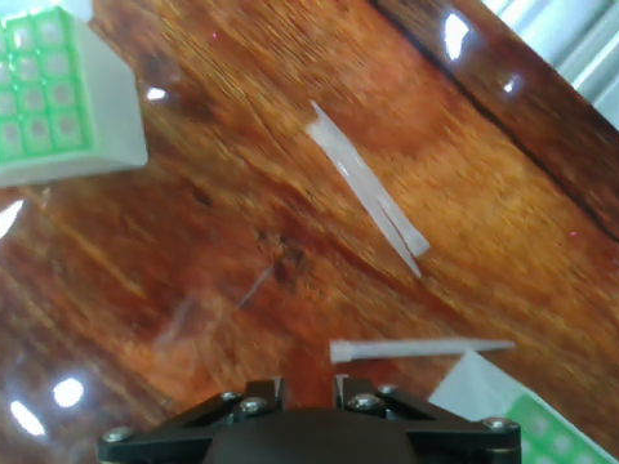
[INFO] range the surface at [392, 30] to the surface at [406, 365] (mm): 273
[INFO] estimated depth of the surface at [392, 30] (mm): 471
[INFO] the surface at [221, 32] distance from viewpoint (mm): 469
